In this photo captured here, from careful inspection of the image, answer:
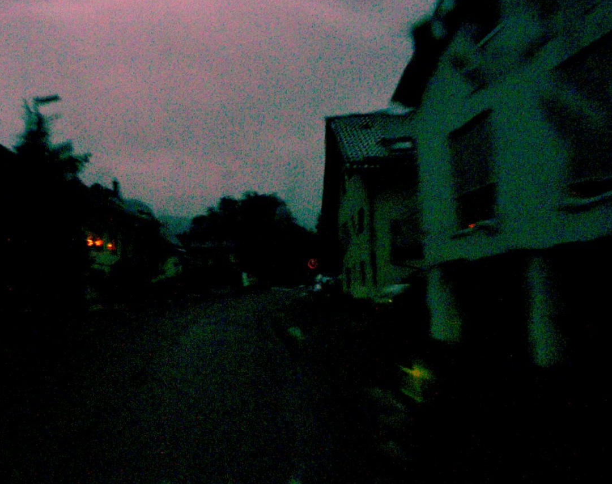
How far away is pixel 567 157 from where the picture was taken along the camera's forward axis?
993 centimetres

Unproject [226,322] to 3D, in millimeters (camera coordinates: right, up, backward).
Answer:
(-3163, -3081, -20983)

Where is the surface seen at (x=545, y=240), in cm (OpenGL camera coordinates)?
(389, -1, -1032)

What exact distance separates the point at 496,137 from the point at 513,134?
1.66 feet

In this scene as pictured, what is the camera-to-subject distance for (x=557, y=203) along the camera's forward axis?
1004cm

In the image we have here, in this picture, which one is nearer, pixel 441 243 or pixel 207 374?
pixel 207 374

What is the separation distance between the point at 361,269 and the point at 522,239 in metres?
17.5

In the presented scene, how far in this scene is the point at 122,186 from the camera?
4308 cm

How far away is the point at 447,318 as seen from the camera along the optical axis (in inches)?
547

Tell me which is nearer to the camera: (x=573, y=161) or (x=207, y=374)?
(x=207, y=374)

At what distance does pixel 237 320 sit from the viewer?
21.6 m

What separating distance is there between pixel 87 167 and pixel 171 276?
85.3 ft

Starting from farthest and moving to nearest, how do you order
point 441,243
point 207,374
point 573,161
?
point 441,243
point 573,161
point 207,374

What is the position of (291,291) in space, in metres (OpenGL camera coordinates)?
(-1.12, -3.08, -34.48)

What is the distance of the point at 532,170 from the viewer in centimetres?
1068

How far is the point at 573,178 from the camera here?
389 inches

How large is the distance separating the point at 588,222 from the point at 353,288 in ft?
71.6

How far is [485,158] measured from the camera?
12.3 metres

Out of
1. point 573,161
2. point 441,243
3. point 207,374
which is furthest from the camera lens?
point 441,243

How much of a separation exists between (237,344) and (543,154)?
7.65 meters

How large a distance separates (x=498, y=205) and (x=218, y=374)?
20.8 ft

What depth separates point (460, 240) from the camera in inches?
514
